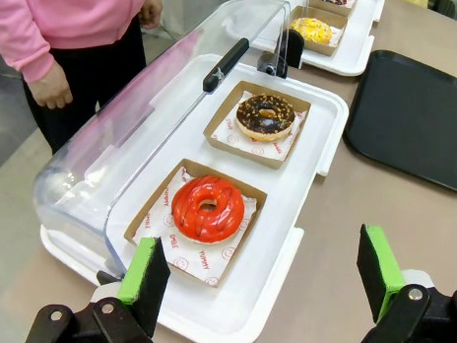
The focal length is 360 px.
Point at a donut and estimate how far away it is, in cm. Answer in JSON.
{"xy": [207, 206], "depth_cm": 45.5}
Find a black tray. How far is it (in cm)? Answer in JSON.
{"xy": [413, 121], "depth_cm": 61.6}
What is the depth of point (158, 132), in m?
0.318
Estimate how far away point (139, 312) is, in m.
0.102
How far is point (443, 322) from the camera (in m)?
0.083
